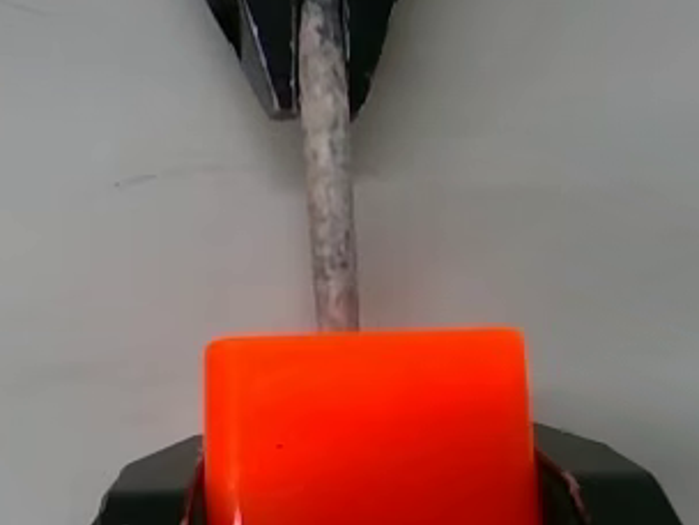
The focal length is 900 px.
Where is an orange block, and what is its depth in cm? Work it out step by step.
Position in the image: (371, 477)
Opposite edges: (208, 507), (536, 498)
Span in pixels = √((536 − 208)² + (507 − 498)²) = 328 px
Physical span ≈ 2.8 cm
Distance from the camera = focal length × physical span ÷ span in pixels = 900 × 2.8 ÷ 328 = 7.7 cm
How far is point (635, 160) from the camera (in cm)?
11.1
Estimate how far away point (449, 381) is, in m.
0.079
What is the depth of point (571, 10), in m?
0.114
